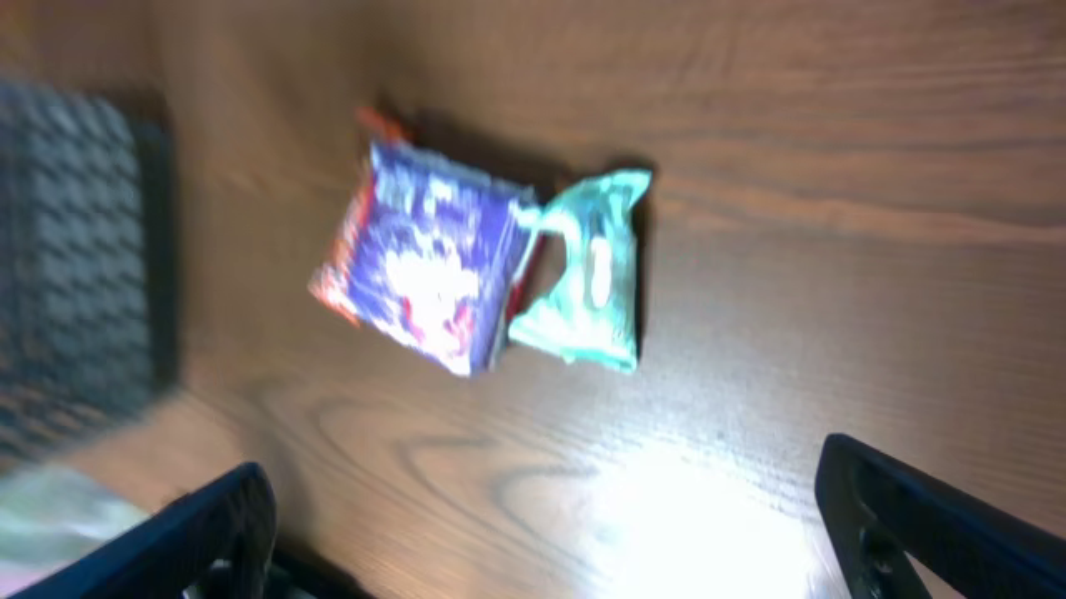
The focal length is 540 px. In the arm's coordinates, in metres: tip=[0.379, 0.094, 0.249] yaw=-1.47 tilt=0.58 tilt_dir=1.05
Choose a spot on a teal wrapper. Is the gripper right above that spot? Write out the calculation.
Teal wrapper: at (578, 323)
Going straight down, the gripper lands at: (735, 319)
Gap right in the picture ≈ -0.084 m
Gap up in the picture ≈ -0.005 m
Picture right, in the arm's axes = (cos(yaw), sin(yaw)) = (cos(-1.47), sin(-1.47)) = (0.101, -0.995)
Picture up, in the arm's axes = (-sin(yaw), cos(yaw)) = (0.995, 0.101)
Move = gap right × picture right + gap up × picture up = -0.084 × (0.101, -0.995) + (-0.005) × (0.995, 0.101) = (-0.013, 0.083) m
New position = tip + move = (0.379, 0.094) + (-0.013, 0.083) = (0.366, 0.177) m
Distance to move = √((-0.013)² + 0.083²) = 0.084 m
Lined up (within 0.02 m)? 0.084 ≥ 0.02, so no
